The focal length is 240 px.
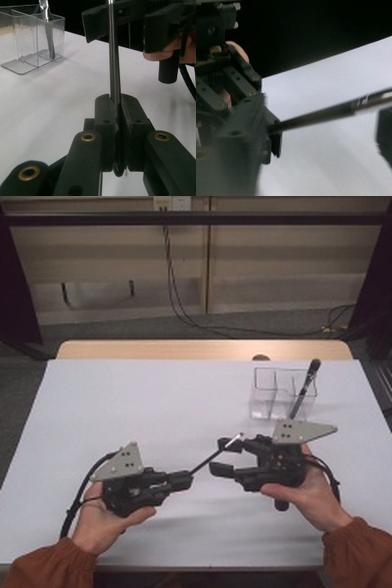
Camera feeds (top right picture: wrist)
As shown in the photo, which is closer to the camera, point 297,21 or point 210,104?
point 210,104

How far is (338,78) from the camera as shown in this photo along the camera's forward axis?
0.44 meters

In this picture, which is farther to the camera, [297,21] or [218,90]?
[297,21]

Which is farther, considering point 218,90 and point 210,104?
point 218,90

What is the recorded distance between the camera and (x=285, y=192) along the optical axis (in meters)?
0.25

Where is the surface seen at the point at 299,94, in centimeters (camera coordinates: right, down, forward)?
(1.0, -0.6, 41.9)

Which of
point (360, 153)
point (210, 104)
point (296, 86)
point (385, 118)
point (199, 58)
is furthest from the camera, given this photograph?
point (296, 86)

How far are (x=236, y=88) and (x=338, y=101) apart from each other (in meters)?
0.21

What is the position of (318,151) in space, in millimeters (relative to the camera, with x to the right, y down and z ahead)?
(29, 64, 288)

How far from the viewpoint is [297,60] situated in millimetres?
879

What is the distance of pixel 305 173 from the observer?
263 millimetres

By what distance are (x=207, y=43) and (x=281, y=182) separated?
0.16 meters

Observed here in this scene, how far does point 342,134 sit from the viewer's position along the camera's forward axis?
30.4 cm

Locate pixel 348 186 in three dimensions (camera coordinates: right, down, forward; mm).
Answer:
(54, 87, 235)

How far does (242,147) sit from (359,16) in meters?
0.91

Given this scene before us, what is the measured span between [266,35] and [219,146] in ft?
2.53

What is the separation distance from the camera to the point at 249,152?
8.0cm

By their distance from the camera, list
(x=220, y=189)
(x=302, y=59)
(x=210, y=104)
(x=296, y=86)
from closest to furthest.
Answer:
(x=220, y=189) → (x=210, y=104) → (x=296, y=86) → (x=302, y=59)

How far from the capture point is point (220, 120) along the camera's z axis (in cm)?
16.1

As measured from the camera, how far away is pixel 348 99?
372 mm

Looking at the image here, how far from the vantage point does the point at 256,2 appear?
2.516 ft

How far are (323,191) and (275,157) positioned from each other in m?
0.08

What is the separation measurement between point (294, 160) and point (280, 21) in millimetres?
621
